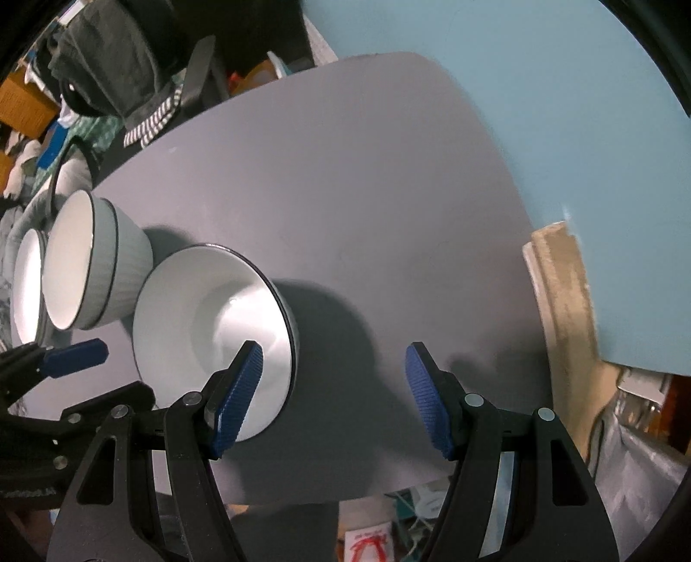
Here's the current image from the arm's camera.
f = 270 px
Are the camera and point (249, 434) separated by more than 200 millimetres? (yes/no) No.
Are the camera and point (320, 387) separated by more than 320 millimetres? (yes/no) No.
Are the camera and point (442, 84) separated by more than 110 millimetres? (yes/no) Yes.
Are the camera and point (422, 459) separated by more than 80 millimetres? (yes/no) Yes.
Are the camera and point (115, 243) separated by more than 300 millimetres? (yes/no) No.
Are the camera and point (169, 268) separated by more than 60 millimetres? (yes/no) Yes.
